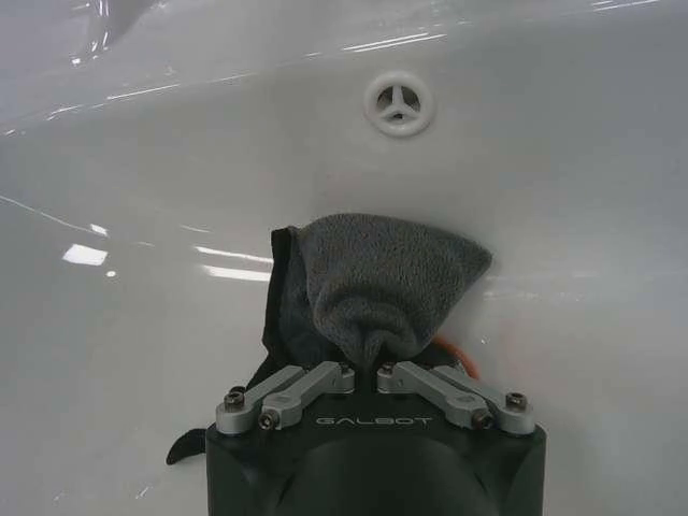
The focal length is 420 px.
depth reading for the dark grey towel located at (x=382, y=284) (centimetres) = 17.2
the point at (x=211, y=65) depth (from camera) (centimetres) = 19.6
camera-to-point at (x=561, y=173) distance (centimetres) = 17.2
farther from viewpoint the point at (x=561, y=192) vs the point at (x=53, y=169) = point at (x=53, y=169)
the point at (x=128, y=120) depth estimate (centimetres) = 22.2
the point at (x=420, y=174) depth estimate (centimetres) = 18.2
the point at (x=147, y=373) depth (from camera) (centimetres) = 25.4
